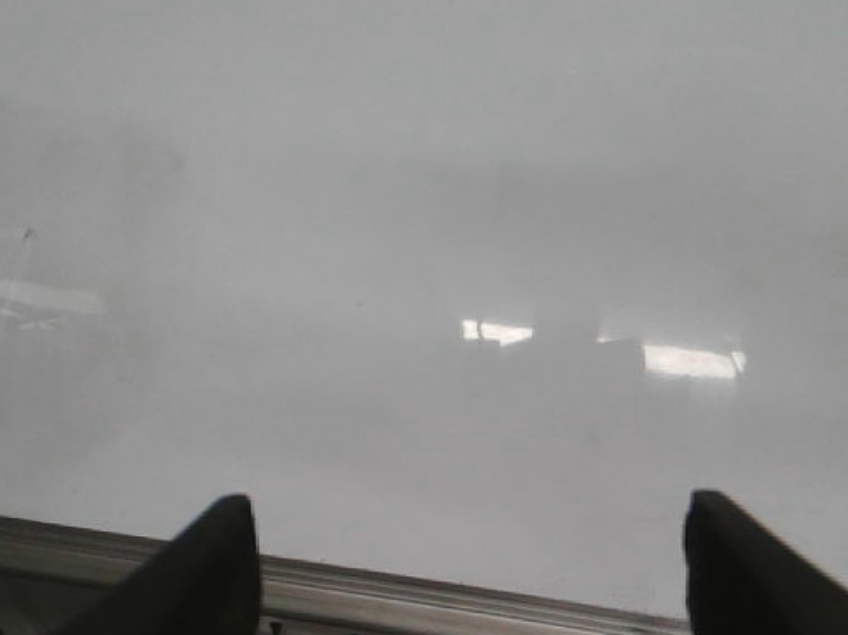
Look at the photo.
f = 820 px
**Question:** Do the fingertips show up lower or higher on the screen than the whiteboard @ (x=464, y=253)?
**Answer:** lower

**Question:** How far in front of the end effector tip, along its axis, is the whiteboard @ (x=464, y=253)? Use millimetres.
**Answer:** 168 millimetres

